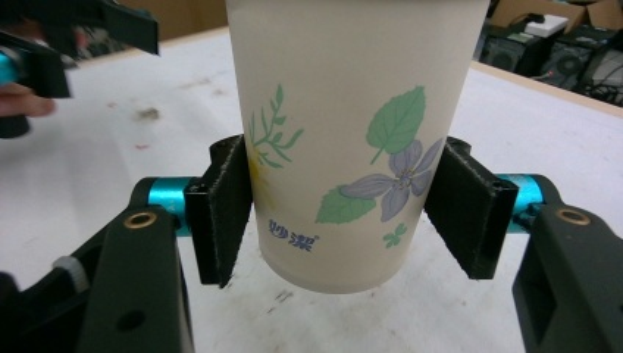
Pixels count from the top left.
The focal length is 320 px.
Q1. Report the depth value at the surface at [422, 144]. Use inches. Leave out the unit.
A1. 3.1

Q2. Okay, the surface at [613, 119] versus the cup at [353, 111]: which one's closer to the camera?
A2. cup at [353, 111]

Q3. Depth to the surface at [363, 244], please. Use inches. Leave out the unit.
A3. 3.5

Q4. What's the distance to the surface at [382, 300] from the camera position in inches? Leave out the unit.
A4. 6.6

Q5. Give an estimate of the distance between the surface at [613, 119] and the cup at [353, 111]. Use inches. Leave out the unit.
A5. 13.9

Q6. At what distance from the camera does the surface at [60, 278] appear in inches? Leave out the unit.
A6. 2.4

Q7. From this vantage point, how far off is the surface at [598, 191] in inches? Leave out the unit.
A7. 8.8

